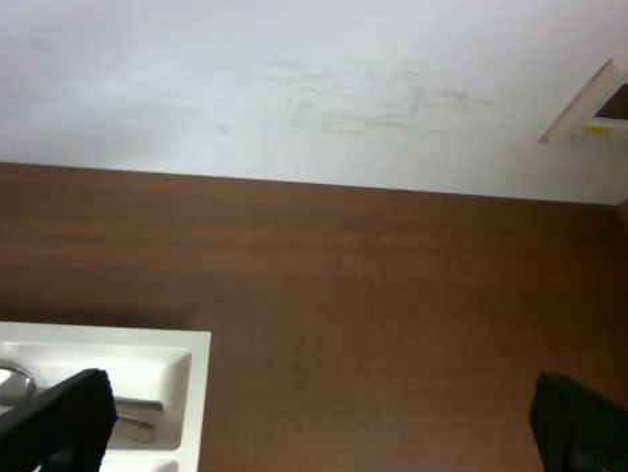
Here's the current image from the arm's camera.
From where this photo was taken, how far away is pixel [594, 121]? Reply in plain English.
Seen from the camera, pixel [594, 121] lies at a depth of 53.3 cm.
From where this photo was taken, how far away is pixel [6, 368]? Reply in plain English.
Seen from the camera, pixel [6, 368] lies at a depth of 45.0 cm.
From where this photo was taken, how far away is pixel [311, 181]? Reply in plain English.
Seen from the camera, pixel [311, 181] lies at a depth of 64.3 cm.
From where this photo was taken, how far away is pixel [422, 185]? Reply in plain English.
Seen from the camera, pixel [422, 185] lies at a depth of 66.0 cm.
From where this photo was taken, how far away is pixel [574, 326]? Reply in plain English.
Seen from the camera, pixel [574, 326] lies at a depth of 59.6 cm.
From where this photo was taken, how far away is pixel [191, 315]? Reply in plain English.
Seen from the camera, pixel [191, 315] lies at a depth of 52.3 cm.
